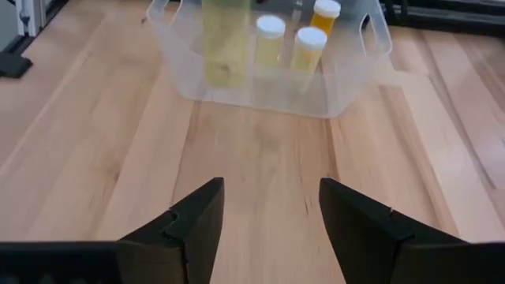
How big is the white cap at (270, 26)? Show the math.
True size ≈ 2.6 cm
Edge pixels: (256, 26), (285, 26)
Apparent size = 285 − 256 = 29 px
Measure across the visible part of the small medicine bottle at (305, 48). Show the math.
True size ≈ 2.5 cm
Edge pixels: (295, 46), (322, 52)
Apparent size = √((322 − 295)² + (52 − 46)²) = 28 px
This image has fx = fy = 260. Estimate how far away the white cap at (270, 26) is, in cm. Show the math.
Distance from the camera = focal length × true size ÷ apparent size = 260 × 2.6 ÷ 29 = 23.3 cm
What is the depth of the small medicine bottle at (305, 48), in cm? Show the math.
Distance from the camera = focal length × true size ÷ apparent size = 260 × 2.5 ÷ 28 = 23.2 cm
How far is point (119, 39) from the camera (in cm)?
30.2
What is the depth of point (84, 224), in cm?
18.3
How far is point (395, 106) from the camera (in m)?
0.28
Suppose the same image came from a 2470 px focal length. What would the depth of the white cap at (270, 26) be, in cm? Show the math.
Distance from the camera = focal length × true size ÷ apparent size = 2470 × 2.6 ÷ 29 = 221.4 cm
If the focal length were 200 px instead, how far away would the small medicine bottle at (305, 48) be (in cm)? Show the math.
Distance from the camera = focal length × true size ÷ apparent size = 200 × 2.5 ÷ 28 = 17.9 cm
